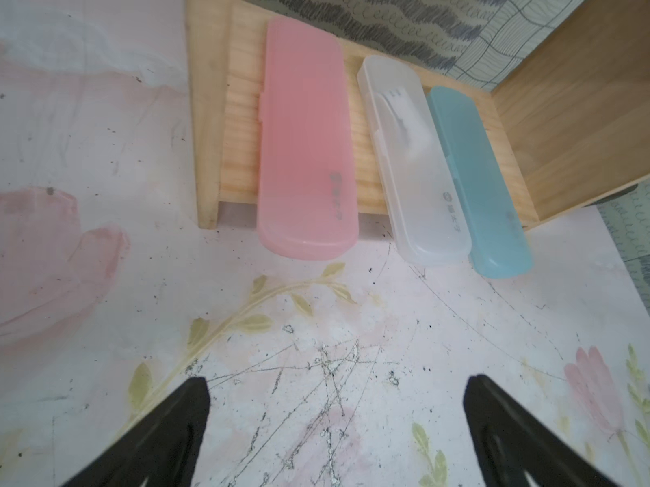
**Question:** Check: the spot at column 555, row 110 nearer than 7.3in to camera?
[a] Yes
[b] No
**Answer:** b

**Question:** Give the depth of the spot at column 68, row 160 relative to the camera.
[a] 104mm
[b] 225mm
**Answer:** b

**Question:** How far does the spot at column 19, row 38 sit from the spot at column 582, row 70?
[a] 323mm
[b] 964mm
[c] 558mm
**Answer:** c

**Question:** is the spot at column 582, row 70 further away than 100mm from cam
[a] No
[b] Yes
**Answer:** b

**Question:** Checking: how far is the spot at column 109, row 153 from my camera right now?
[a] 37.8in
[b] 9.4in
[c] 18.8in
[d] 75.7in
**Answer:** b

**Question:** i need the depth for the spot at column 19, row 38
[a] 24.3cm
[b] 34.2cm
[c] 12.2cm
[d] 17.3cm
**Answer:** a

